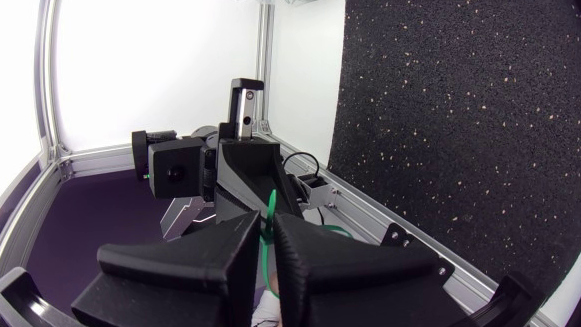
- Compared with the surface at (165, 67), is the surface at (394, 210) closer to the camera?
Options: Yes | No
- Yes
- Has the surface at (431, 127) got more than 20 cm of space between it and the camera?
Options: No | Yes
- Yes
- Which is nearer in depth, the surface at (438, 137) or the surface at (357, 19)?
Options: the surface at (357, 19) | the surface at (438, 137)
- the surface at (438, 137)
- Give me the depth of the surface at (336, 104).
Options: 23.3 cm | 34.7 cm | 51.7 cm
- 51.7 cm
